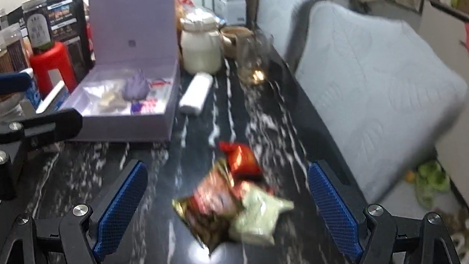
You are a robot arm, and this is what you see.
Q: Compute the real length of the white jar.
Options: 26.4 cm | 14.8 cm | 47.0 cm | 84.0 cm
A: 14.8 cm
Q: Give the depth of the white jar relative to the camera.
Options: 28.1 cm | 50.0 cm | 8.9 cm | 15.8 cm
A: 50.0 cm
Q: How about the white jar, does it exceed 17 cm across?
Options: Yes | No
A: No
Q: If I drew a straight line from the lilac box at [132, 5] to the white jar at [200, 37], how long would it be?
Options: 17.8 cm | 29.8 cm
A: 17.8 cm
